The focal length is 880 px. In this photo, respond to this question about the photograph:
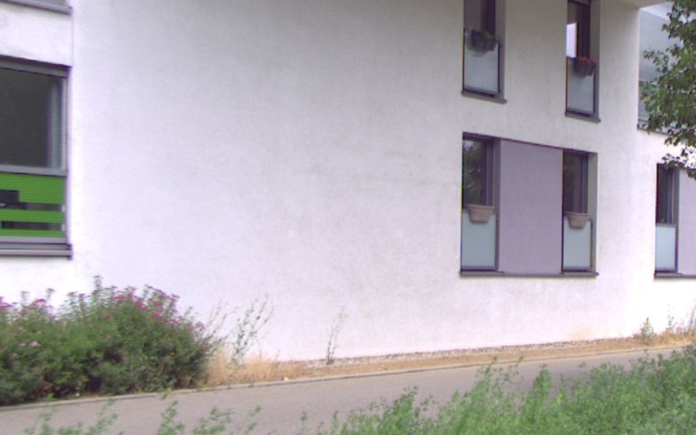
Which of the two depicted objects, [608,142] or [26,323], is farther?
[608,142]

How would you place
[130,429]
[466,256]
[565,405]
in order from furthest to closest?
[466,256]
[130,429]
[565,405]

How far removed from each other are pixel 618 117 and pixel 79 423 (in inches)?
468

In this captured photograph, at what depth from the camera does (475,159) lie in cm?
1628

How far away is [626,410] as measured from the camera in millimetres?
7465

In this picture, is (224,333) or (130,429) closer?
(130,429)

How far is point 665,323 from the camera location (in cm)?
1746

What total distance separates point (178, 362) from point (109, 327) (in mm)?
805

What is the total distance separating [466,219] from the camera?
14301mm

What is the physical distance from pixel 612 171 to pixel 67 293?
10292mm

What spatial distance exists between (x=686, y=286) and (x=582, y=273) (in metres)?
3.59

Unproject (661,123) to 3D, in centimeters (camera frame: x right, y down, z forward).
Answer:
(325, -96, 879)

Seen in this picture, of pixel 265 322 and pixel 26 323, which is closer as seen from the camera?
pixel 26 323

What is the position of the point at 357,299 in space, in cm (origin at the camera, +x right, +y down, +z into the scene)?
(17, 116, 1296)

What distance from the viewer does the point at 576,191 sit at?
16.6m

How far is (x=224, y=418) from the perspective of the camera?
27.4 feet

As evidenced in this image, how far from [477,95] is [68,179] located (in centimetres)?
664

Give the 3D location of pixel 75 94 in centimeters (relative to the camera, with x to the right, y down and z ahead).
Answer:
(-305, -133, 1078)

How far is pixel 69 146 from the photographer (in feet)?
35.2

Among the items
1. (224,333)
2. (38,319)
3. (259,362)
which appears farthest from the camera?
(224,333)

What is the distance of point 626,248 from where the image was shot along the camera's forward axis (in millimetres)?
16706

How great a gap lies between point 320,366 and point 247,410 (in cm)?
322

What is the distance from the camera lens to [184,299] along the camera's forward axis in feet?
37.5
